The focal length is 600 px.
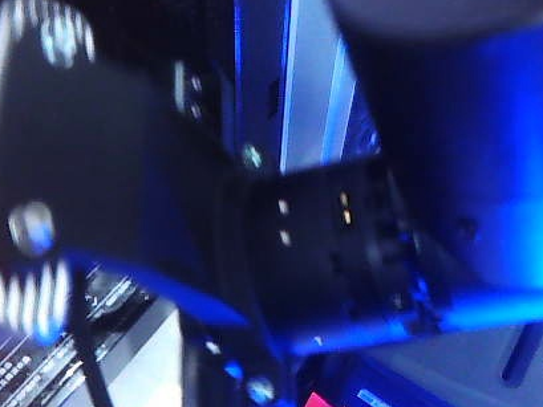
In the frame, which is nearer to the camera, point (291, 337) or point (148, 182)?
point (148, 182)

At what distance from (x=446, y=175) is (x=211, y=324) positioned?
7.5 cm

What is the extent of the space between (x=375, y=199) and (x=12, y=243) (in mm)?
93

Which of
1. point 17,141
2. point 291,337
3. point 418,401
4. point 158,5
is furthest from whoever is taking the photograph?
point 418,401

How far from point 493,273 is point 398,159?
0.112ft

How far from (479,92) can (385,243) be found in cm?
6.7

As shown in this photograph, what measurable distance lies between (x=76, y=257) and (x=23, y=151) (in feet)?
0.074

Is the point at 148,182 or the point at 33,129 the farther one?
the point at 148,182

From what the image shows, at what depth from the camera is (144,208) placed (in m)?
0.135

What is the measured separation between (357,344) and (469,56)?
0.094m

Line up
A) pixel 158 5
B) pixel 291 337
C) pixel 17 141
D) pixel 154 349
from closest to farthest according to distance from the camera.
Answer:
pixel 17 141, pixel 291 337, pixel 158 5, pixel 154 349

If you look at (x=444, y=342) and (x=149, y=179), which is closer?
(x=149, y=179)

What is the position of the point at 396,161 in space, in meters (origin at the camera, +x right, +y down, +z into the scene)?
(0.027, -0.009, 0.132)

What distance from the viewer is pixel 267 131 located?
328 mm

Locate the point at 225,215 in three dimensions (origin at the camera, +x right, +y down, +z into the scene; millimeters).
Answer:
(-13, 3, 168)

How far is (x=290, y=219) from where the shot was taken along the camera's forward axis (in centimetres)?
16.8

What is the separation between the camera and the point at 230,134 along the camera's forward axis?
0.730 feet

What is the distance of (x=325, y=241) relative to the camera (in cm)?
16.2

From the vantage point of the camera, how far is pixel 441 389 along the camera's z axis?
602 millimetres

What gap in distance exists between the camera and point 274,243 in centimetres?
16.7

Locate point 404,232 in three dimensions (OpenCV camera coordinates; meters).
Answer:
(0.035, 0.008, 0.157)

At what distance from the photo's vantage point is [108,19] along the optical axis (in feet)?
0.965

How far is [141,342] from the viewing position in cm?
31.5
